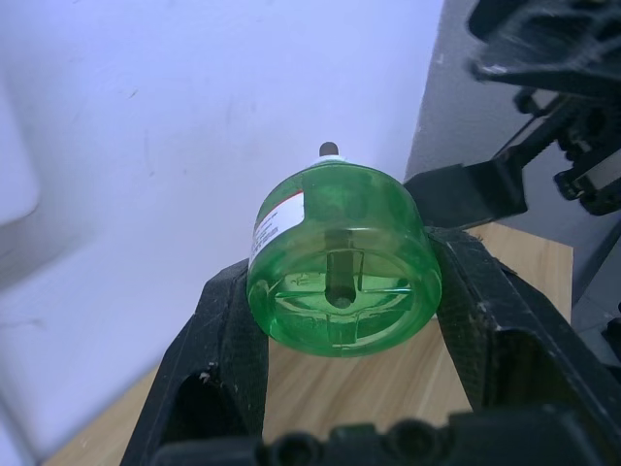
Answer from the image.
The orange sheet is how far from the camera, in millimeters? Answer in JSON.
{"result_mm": null}

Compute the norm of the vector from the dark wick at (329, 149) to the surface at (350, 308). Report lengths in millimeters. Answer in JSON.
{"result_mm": 62}

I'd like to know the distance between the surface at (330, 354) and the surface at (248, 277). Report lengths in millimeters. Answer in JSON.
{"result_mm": 29}

